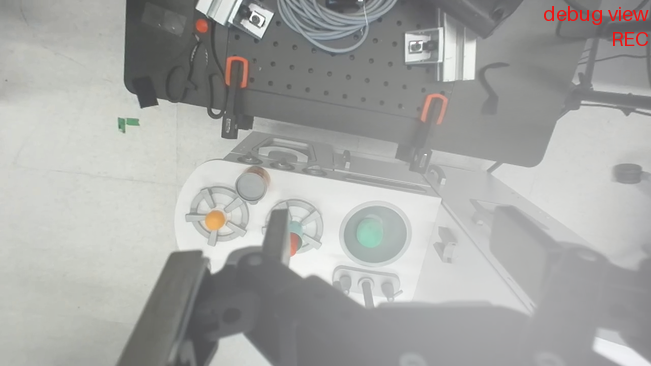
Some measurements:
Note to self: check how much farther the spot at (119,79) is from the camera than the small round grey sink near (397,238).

0.45 m.

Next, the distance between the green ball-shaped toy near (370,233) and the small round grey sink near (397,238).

0.06 m.

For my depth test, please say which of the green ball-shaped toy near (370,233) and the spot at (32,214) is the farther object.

The spot at (32,214).

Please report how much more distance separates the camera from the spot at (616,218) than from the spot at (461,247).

0.59 m.

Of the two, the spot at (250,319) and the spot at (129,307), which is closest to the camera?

The spot at (250,319).

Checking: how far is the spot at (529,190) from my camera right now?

1.25 m.

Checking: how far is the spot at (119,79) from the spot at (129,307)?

0.96 m.

